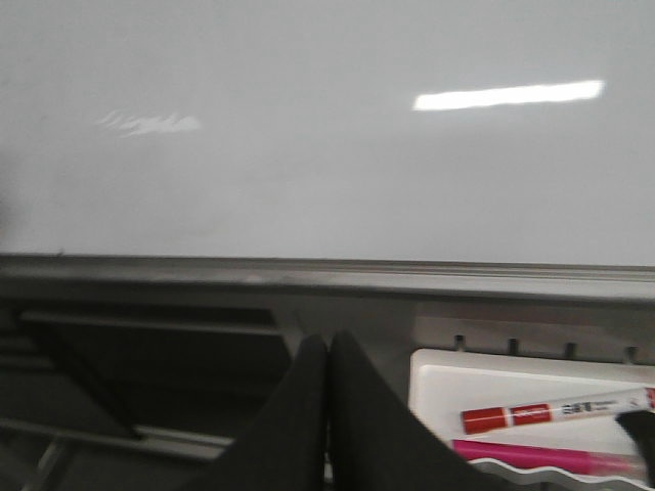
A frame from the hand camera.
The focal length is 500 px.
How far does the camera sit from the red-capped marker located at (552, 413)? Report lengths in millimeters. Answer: 377 mm.
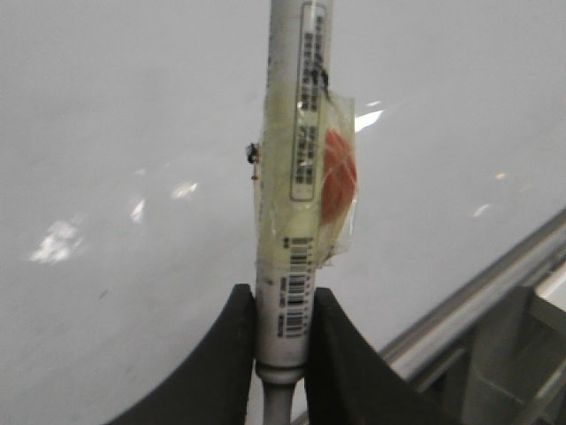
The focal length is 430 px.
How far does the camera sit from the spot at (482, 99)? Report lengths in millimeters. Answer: 266 mm.
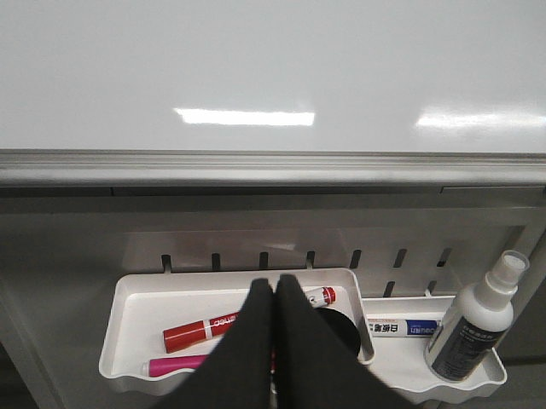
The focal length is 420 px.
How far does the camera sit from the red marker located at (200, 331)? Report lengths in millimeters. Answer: 328 mm.
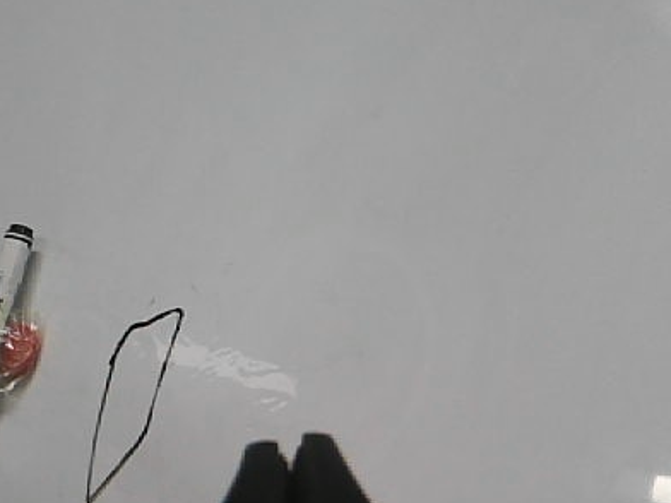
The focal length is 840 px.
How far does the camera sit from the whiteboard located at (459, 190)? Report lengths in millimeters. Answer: 372 mm.
